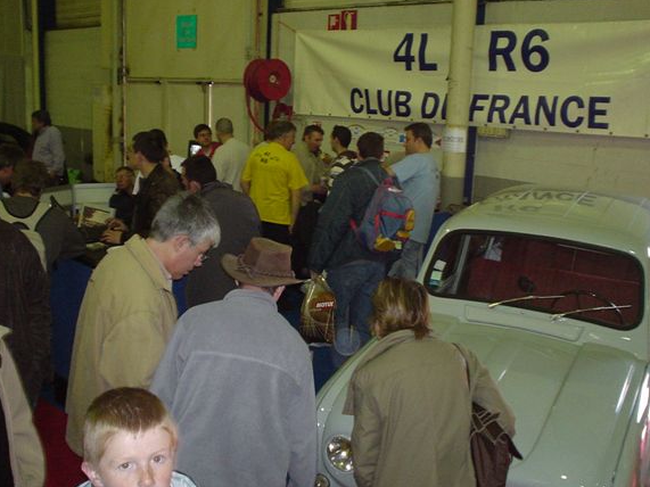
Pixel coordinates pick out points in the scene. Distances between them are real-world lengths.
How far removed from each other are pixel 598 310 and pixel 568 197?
1089 mm

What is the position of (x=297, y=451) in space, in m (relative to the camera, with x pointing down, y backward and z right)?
(0.74, -2.42, -0.10)

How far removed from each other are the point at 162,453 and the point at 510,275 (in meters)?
3.19

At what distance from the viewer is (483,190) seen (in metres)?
8.13

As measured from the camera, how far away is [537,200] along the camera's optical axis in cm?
462

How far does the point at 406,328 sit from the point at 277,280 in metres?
0.54

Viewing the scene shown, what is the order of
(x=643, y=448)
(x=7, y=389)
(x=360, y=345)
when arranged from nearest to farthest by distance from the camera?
(x=7, y=389), (x=643, y=448), (x=360, y=345)

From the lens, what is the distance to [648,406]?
3439 millimetres

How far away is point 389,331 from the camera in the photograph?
263cm

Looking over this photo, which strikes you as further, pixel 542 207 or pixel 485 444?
pixel 542 207

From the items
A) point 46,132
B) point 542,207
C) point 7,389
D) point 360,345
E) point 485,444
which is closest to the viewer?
point 7,389

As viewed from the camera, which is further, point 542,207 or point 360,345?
point 360,345

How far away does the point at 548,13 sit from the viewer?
288 inches

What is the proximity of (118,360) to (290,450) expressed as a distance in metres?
0.73

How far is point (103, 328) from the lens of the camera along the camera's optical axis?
2673 millimetres

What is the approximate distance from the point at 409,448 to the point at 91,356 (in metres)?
1.32

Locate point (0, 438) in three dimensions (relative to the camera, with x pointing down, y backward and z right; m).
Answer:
(0.60, -2.10, -1.00)

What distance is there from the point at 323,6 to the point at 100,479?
352 inches

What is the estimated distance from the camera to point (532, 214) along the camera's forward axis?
169 inches

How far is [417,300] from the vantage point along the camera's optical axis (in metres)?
2.61

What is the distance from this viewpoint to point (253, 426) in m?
2.31

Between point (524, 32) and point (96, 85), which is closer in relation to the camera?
point (524, 32)

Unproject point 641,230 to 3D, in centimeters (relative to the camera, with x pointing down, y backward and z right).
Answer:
(-8, -416, 193)
